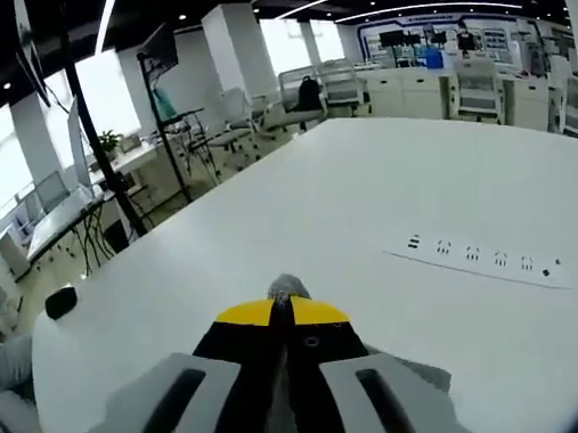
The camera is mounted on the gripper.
depth to pixel 113,51 ... 9 feet.
farther from viewpoint pixel 262,84 vs pixel 219,211 ... Pixel 262,84.
pixel 243,64 camera range ... 12 feet.
pixel 103,19 z distance from camera ... 5 feet.
pixel 143,190 camera range ... 9 feet.
